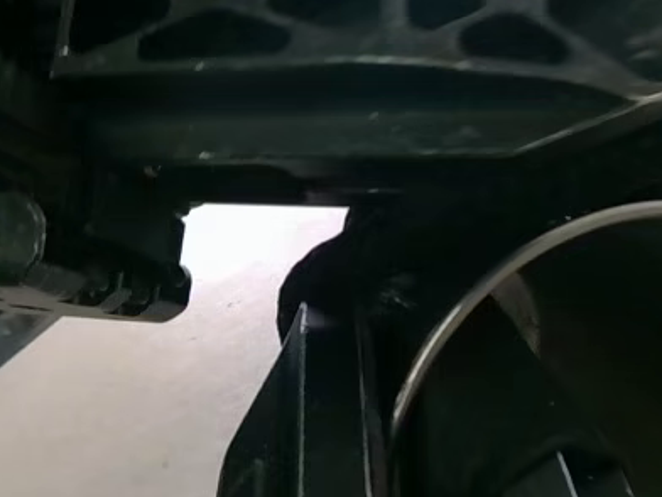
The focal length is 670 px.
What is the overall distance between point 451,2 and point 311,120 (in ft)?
0.058

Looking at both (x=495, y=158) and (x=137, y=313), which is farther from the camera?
(x=137, y=313)

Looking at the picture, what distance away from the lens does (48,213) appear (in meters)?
0.069

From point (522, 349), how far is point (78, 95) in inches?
2.04

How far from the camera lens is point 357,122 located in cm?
6.3

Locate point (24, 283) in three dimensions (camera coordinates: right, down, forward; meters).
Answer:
(-0.031, 0.004, 0.068)

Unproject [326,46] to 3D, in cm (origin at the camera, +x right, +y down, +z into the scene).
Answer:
(0.0, -1.9, 6.3)

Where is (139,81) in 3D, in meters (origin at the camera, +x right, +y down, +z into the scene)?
(-0.019, -0.017, 0.066)

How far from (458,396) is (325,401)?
0.040ft

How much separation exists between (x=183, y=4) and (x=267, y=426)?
42 millimetres

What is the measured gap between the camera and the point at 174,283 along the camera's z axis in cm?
9.1

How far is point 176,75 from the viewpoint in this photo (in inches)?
2.54

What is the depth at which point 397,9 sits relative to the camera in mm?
63

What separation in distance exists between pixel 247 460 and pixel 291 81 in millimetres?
36

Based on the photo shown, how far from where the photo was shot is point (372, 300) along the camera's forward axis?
0.238ft

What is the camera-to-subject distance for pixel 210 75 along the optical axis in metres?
0.064

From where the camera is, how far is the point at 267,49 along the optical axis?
0.063m

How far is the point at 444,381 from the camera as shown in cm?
6.3

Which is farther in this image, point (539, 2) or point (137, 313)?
point (137, 313)
